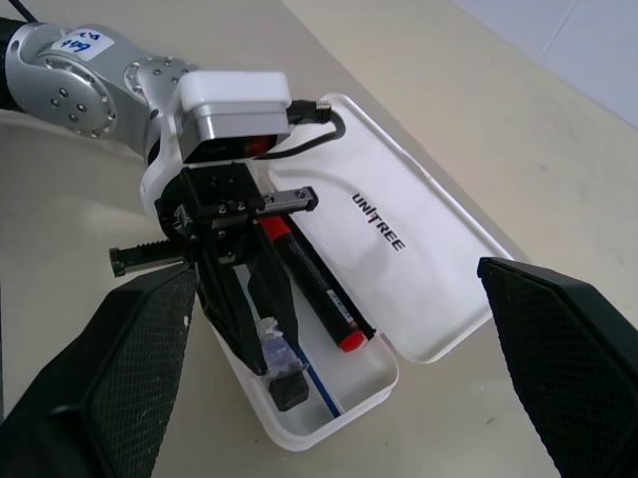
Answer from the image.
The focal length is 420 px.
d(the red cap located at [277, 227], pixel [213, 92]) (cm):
14.8
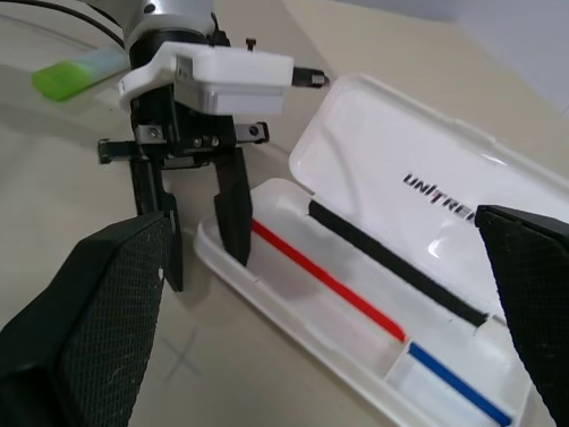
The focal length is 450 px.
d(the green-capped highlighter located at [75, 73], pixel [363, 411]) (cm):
30.8
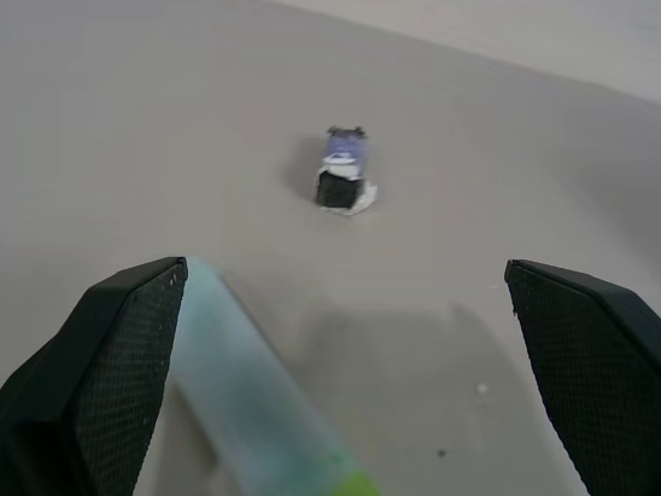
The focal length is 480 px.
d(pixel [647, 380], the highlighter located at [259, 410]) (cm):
7.6
